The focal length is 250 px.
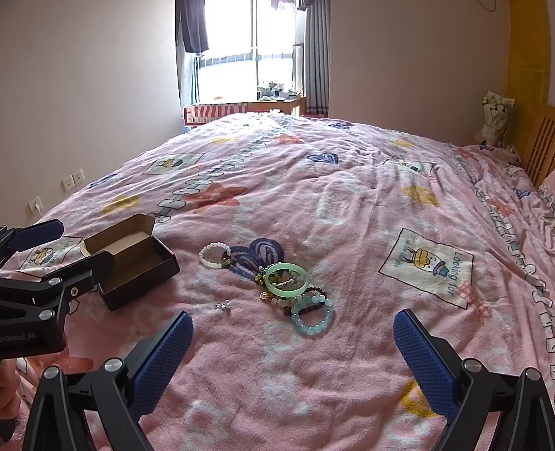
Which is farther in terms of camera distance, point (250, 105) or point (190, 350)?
point (250, 105)

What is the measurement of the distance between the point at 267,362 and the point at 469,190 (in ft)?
2.82

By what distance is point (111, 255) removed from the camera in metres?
0.14

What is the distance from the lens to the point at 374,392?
0.812 feet

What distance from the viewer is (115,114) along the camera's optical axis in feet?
4.86

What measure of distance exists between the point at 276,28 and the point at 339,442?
10.283 ft

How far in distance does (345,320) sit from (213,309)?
0.671ft

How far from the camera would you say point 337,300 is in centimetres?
38.2

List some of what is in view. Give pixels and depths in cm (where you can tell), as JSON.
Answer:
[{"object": "pink cartoon-print blanket", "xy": [328, 381], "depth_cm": 27.0}, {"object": "blue bracelet", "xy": [312, 315]}, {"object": "box", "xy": [139, 264], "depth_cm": 44.7}, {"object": "bed", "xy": [369, 200], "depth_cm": 62.6}]

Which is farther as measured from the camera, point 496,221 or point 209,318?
point 496,221

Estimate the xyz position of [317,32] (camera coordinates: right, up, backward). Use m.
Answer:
(0.361, 1.911, -1.936)

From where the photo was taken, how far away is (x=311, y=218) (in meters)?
0.56

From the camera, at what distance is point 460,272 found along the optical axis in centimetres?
39.9

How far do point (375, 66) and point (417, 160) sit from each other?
1176 millimetres

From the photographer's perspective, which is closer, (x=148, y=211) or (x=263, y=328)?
(x=263, y=328)

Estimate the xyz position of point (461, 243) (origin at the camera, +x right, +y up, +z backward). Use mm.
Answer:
(420, -35, -468)

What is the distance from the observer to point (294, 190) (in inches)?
27.22

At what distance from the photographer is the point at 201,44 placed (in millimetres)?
2120
